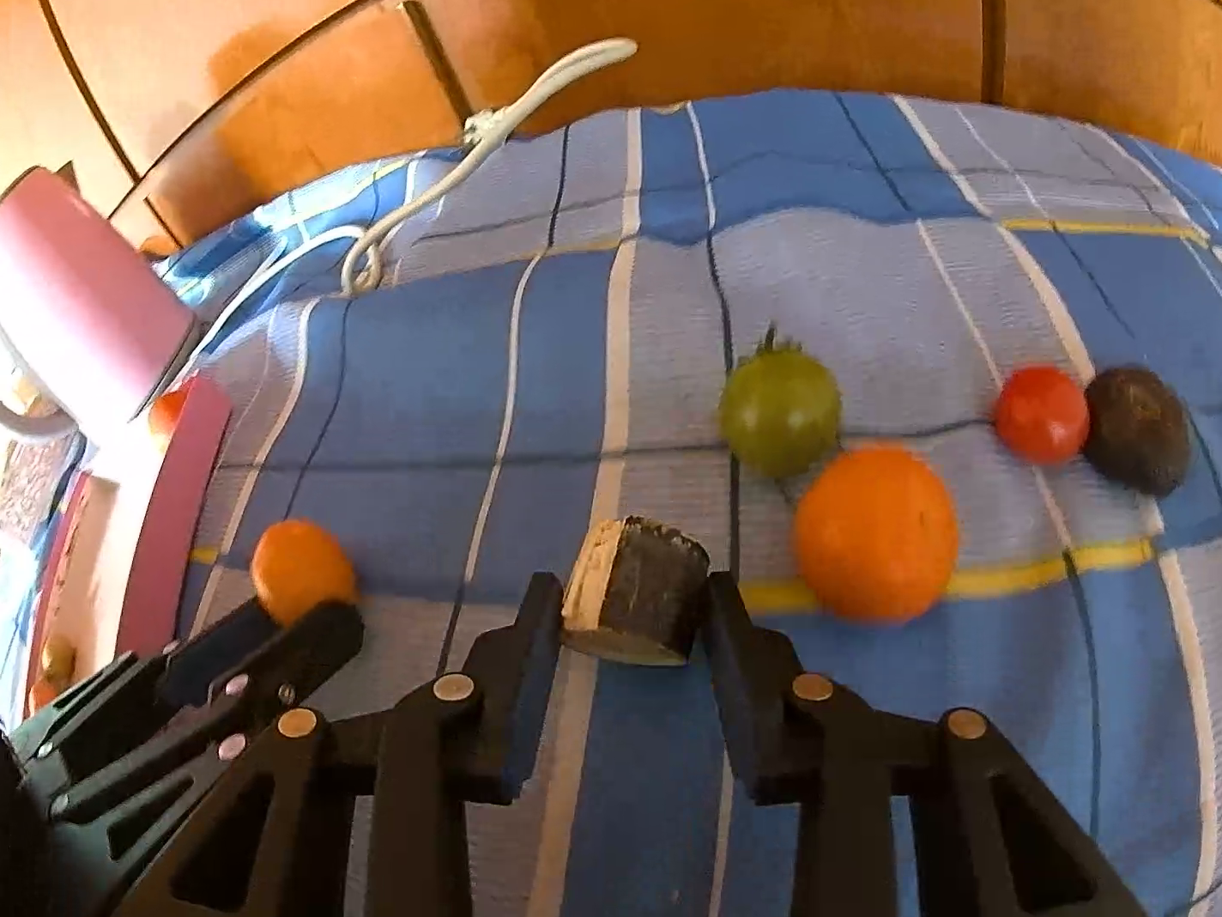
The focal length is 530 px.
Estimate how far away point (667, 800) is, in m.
0.099
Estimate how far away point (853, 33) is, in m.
0.243
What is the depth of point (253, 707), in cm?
8.3
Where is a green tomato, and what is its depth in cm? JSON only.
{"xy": [782, 402], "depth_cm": 12.6}
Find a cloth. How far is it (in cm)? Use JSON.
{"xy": [529, 379], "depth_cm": 18.3}
